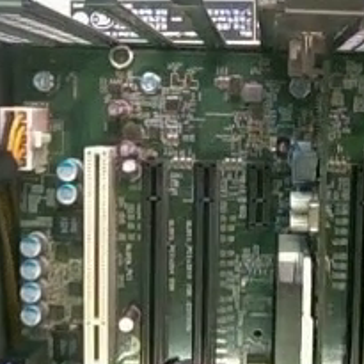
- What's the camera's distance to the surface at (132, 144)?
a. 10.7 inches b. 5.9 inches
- a.
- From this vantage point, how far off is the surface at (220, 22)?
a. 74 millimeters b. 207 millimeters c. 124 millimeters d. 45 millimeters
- b.
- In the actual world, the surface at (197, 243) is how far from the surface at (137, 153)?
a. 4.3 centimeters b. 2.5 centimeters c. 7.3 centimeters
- a.
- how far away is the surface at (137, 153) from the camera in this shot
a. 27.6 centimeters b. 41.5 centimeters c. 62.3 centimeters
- a.
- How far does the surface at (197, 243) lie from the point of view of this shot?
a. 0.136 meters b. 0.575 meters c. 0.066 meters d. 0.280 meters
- d.
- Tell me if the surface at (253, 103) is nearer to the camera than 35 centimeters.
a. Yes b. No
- a.
